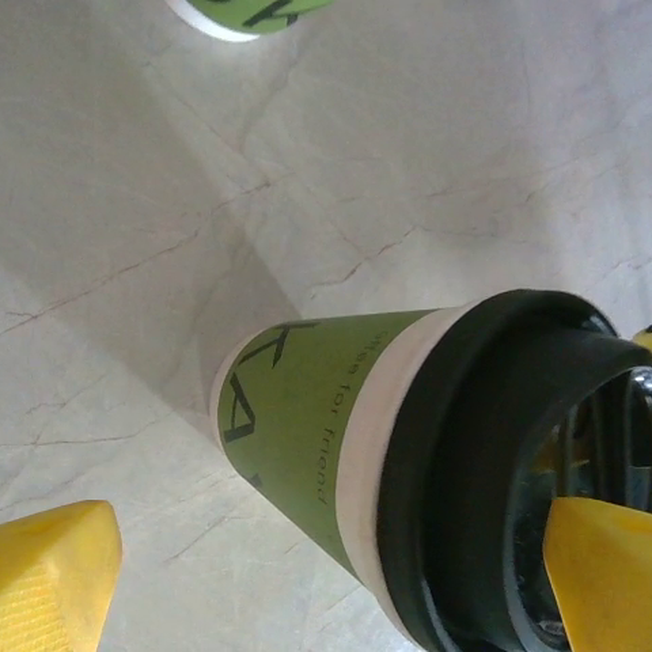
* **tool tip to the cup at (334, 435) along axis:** 32 mm
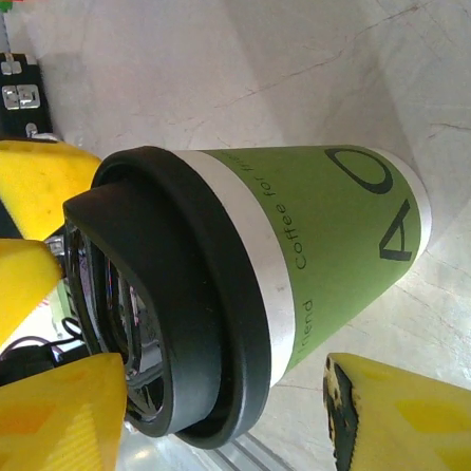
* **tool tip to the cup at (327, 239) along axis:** 30 mm
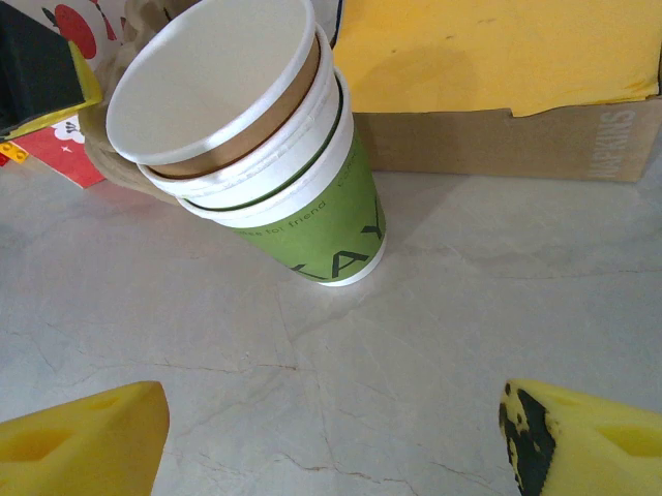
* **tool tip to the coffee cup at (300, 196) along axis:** 82 mm
